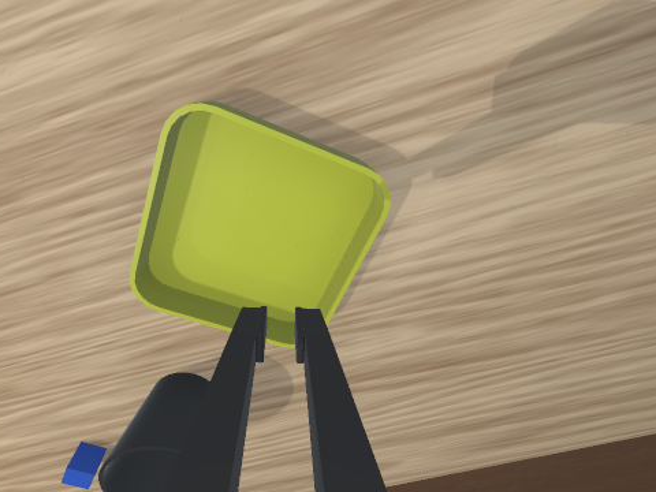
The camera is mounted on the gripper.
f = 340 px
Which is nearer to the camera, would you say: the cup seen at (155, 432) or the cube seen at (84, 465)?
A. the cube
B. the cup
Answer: B.
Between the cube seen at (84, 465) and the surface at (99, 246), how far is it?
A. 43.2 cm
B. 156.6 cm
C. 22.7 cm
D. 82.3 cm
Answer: C.
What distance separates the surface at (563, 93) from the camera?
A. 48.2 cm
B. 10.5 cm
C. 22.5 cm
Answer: C.
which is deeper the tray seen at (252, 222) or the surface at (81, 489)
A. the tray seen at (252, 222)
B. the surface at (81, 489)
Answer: B.
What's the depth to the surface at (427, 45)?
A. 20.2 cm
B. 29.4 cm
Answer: A.
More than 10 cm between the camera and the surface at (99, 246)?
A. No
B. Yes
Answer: B.
